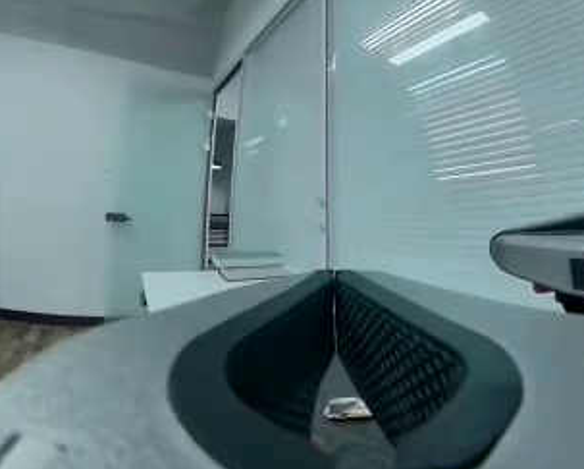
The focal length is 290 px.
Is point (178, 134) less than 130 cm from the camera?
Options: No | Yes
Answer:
No
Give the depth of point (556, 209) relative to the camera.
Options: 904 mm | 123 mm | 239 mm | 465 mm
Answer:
465 mm
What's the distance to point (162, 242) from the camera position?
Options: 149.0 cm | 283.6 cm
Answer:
283.6 cm
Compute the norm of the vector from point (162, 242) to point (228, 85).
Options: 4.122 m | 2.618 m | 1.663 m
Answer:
1.663 m
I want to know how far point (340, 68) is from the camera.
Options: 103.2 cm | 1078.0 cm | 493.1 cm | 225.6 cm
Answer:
103.2 cm
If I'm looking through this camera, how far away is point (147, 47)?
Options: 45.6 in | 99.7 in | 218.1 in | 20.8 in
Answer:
99.7 in
